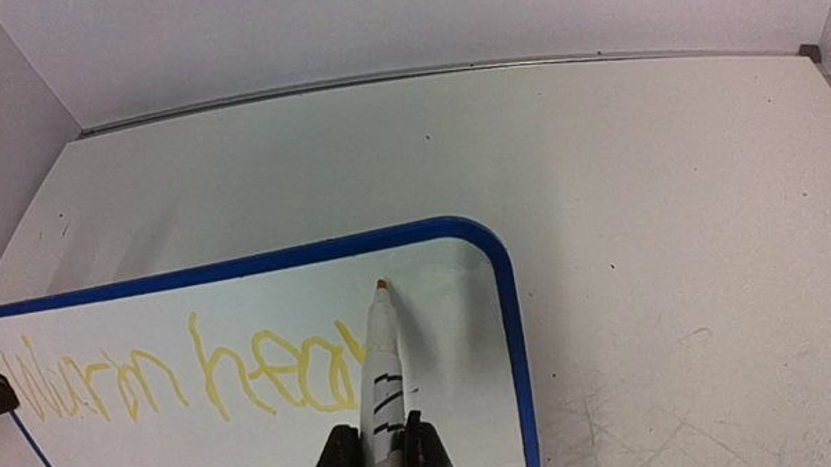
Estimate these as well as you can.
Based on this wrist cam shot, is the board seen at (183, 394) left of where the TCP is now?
Yes
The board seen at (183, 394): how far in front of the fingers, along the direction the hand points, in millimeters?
Approx. 67 millimeters
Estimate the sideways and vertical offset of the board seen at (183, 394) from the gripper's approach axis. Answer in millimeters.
88 millimeters left; 69 millimeters down
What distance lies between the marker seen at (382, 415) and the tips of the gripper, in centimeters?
Approx. 1 centimeter
